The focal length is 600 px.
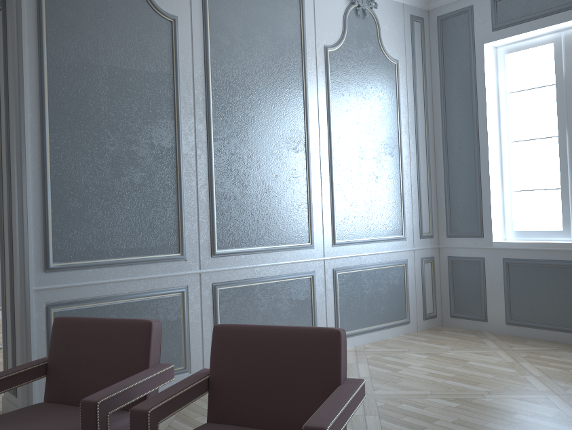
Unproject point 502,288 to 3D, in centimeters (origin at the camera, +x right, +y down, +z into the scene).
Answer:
(166, 56, 470)

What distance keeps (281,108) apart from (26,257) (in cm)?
190

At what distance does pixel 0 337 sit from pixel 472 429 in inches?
163

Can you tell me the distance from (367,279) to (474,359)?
95 centimetres

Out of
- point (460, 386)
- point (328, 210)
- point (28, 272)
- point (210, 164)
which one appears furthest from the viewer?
point (328, 210)

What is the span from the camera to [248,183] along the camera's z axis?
12.6 ft

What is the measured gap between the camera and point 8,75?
9.72ft

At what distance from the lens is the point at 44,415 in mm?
2010

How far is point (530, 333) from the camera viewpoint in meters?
4.54

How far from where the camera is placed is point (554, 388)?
331 cm

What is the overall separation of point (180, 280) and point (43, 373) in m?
1.31

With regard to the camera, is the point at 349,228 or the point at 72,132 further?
the point at 349,228

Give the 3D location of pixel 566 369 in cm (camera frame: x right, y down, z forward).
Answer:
(167, 92, 368)

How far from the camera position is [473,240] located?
192 inches

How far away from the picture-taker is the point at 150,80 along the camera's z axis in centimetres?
340

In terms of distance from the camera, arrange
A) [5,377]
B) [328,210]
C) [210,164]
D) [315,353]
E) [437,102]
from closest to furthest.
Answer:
[315,353] < [5,377] < [210,164] < [328,210] < [437,102]

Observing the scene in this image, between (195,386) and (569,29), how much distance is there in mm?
3906

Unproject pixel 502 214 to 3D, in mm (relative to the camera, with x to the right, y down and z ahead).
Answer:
(1716, -7, 4846)

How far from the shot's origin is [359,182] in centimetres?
451

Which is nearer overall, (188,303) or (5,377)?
(5,377)

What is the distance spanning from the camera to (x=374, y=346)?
14.5 ft

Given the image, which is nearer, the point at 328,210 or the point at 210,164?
the point at 210,164

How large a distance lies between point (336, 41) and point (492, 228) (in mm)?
1878
